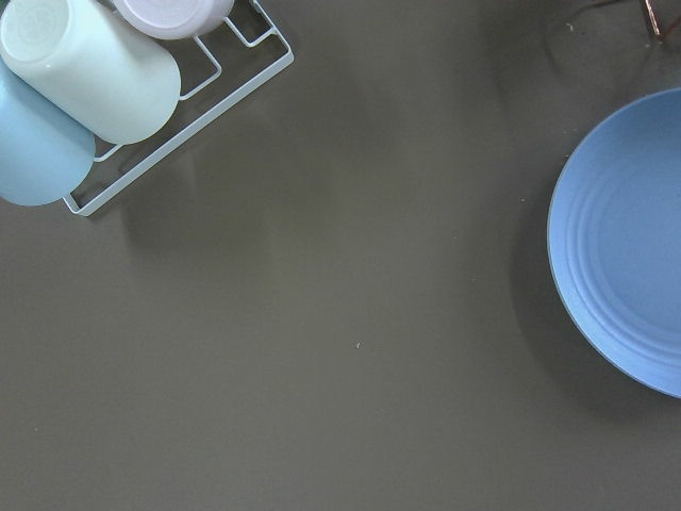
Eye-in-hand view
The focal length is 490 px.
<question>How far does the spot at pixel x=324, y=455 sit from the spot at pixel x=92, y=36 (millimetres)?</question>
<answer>Approximately 321 mm.</answer>
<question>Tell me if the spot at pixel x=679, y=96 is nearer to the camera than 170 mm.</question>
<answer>No.</answer>
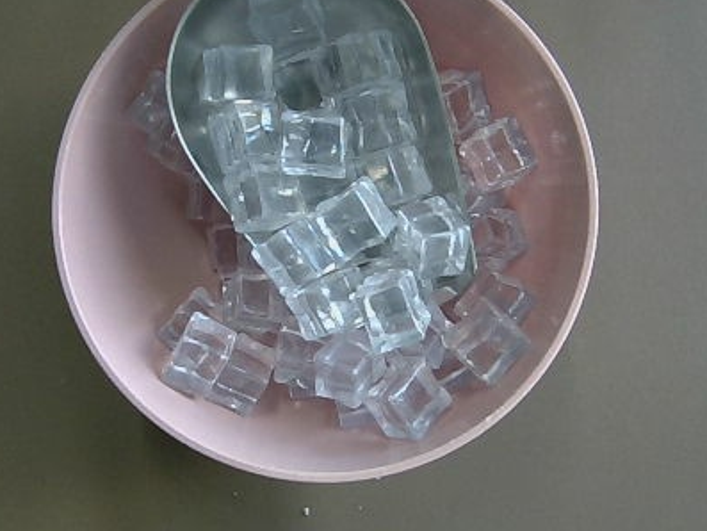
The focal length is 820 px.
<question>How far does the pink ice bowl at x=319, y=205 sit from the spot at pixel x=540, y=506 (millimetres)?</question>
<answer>Approximately 187 mm.</answer>
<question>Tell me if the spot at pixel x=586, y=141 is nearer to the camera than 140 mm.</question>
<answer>No.</answer>
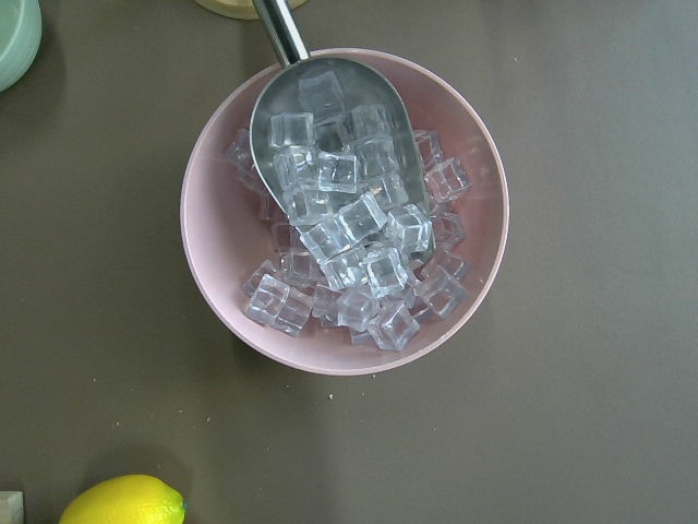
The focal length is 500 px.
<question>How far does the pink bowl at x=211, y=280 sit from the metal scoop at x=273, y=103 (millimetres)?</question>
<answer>Approximately 116 mm.</answer>
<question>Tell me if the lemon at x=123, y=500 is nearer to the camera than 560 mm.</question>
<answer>Yes.</answer>
